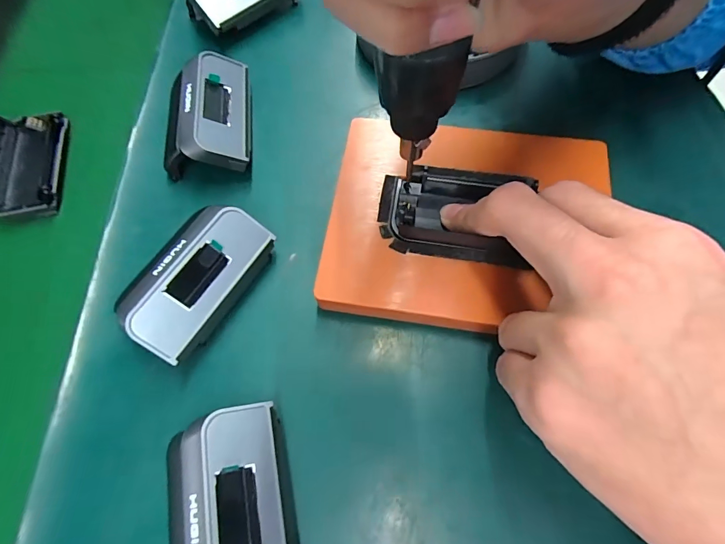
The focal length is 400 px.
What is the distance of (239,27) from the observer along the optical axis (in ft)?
0.89

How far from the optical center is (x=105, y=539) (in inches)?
6.19

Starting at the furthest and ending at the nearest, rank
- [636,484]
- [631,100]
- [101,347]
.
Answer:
[631,100], [101,347], [636,484]

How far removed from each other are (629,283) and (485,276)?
2.82 inches

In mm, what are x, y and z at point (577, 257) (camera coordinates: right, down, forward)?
(68, -5, 127)

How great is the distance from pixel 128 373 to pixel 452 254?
0.16 meters

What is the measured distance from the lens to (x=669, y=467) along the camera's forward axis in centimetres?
10.0

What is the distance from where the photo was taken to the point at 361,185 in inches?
8.19

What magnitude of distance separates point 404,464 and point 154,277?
0.14m

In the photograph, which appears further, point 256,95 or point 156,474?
point 256,95

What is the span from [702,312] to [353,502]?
141 mm

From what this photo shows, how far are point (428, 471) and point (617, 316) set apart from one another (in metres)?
0.10

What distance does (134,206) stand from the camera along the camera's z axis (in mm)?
220

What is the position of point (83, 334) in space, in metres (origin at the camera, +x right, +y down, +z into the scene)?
(-0.134, 0.030, 0.191)

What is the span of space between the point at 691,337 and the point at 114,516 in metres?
0.21

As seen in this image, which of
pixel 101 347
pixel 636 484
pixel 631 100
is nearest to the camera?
pixel 636 484

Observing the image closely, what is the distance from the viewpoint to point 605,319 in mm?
115

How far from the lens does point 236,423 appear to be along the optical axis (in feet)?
0.52

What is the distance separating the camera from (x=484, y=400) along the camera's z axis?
18.2cm

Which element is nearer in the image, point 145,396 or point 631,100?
point 145,396

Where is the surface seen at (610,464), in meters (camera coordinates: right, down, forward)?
(0.068, 0.053, 0.109)

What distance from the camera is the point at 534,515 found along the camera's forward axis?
0.16m

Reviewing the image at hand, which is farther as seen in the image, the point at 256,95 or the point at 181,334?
the point at 256,95
